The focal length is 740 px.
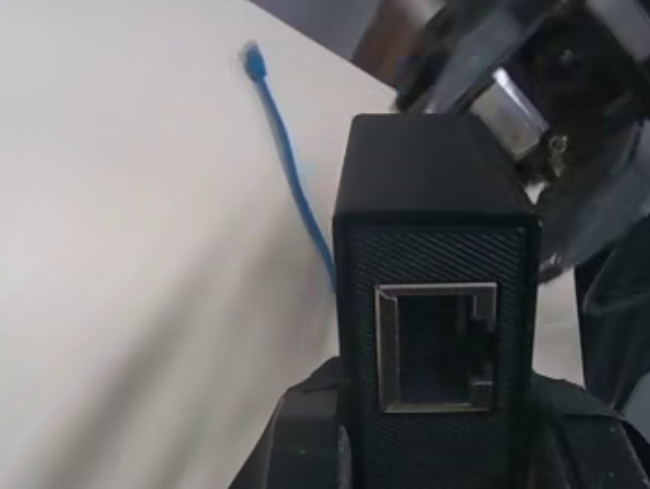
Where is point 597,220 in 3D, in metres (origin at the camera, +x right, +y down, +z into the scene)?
(0.060, -0.005, 0.159)

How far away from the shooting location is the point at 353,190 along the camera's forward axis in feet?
0.280

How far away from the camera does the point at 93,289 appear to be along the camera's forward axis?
0.914ft

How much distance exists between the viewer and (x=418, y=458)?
8.0 centimetres

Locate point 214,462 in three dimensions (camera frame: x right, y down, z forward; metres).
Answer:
(-0.036, 0.072, 0.239)

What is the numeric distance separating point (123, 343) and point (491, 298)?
0.208 metres

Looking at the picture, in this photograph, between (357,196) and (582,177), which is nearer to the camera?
(357,196)

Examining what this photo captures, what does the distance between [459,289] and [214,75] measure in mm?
436

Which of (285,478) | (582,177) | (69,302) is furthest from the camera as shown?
(69,302)

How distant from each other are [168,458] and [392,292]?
177mm

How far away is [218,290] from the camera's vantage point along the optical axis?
12.33 inches

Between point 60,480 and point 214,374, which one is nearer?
point 60,480

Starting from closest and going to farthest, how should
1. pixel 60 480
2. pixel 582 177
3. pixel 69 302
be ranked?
pixel 582 177 < pixel 60 480 < pixel 69 302

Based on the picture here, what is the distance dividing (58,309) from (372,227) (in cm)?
21.0

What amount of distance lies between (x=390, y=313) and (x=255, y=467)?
21 mm

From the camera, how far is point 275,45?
595 mm

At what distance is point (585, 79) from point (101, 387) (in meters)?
0.174

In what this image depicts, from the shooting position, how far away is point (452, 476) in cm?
8.0

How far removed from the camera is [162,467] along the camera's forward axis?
0.748 feet

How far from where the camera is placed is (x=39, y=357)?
0.241 metres

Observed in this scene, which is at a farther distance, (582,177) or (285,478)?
(582,177)

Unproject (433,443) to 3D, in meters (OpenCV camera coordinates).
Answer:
(0.012, 0.022, 0.080)

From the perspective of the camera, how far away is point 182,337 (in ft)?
0.922
